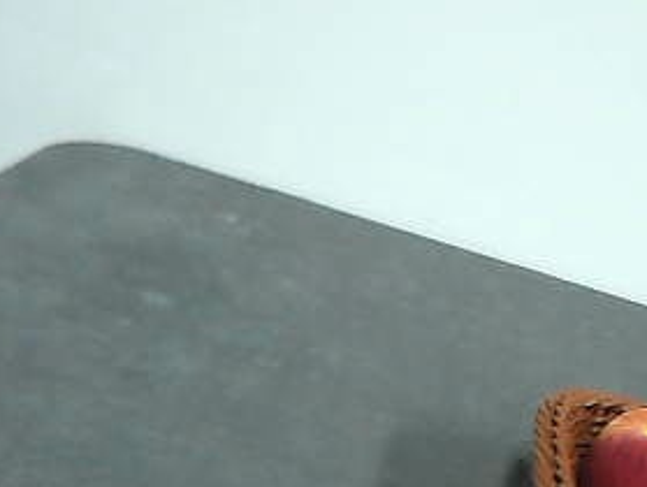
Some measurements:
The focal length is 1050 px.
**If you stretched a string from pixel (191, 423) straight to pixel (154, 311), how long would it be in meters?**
0.104 m.

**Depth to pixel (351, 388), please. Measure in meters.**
0.546 m.

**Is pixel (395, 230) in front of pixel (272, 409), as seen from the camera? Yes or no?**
No.

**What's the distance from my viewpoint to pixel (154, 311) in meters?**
0.574 m.

